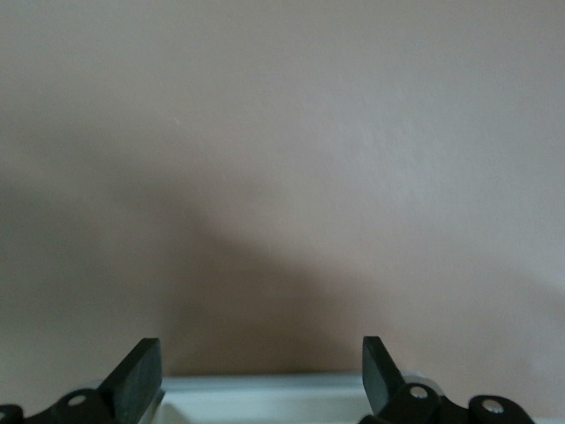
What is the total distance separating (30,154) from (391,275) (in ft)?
1.169

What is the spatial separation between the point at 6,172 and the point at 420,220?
15.23 inches

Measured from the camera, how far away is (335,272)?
339 mm

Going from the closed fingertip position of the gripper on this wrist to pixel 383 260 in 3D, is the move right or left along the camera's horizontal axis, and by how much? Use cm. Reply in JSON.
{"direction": "right", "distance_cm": 10.7}

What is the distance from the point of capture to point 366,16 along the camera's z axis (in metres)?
0.289

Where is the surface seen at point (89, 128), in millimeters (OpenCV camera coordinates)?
(-174, -78, 302)

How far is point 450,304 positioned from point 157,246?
0.300 metres

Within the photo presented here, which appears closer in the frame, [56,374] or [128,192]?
[128,192]

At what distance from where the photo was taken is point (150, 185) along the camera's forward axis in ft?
1.032

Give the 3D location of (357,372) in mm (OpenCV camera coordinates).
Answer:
(77, 167, 363)

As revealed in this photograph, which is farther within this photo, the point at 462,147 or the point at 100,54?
the point at 462,147

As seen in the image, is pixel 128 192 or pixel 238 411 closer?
pixel 128 192

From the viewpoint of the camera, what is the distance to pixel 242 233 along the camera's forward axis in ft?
1.075

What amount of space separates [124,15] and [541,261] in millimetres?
451

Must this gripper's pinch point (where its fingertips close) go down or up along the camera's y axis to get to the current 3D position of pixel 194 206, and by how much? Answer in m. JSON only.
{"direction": "up", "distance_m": 0.071}

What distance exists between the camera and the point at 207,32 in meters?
0.288

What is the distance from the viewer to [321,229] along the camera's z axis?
12.95 inches

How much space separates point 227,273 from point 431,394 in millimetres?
255

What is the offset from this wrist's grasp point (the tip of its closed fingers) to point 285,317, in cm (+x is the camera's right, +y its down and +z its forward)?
(1.1, 4.1, 18.4)

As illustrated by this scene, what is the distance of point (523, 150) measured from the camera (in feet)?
1.042

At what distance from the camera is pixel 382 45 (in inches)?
11.58

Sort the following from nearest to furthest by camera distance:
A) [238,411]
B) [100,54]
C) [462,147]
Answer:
[100,54] → [462,147] → [238,411]

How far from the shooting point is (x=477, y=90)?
0.999 feet

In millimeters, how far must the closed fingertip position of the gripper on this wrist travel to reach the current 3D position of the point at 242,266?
174

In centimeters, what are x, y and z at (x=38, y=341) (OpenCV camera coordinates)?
(-25.2, 12.8, 34.6)

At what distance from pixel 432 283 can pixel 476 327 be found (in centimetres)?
7.3

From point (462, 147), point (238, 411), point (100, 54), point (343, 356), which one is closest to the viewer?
point (100, 54)
